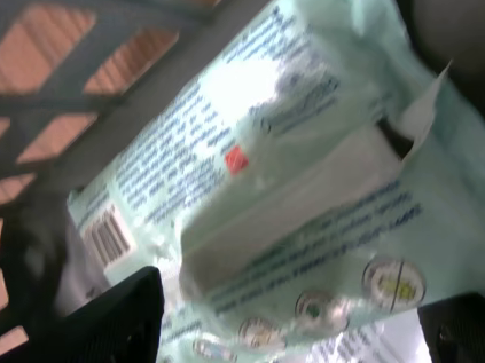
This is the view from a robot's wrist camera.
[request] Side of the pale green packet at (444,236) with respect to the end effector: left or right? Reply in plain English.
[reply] Right.
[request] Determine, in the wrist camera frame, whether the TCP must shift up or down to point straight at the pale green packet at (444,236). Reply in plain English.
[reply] Up.
